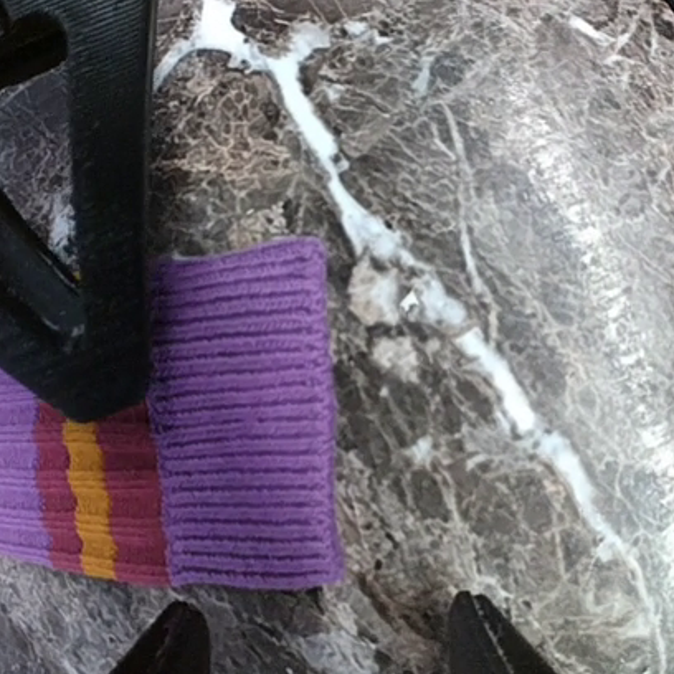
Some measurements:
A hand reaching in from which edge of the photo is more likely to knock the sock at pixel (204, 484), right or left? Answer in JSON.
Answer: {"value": "left"}
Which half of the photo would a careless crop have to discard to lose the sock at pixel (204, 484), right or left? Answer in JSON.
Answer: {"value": "left"}
